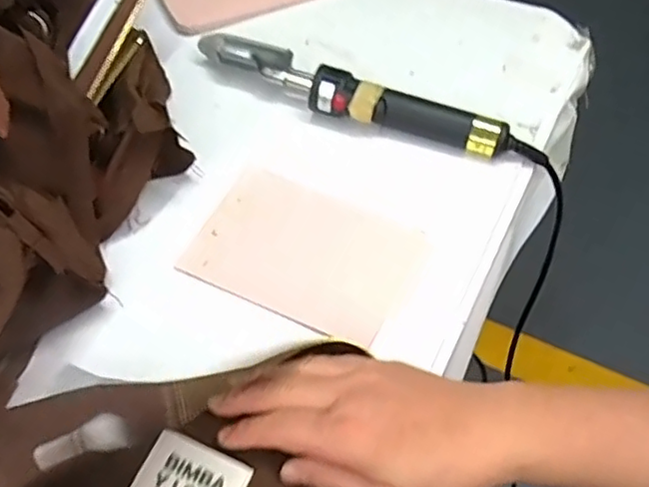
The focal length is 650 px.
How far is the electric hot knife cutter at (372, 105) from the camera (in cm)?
51.7
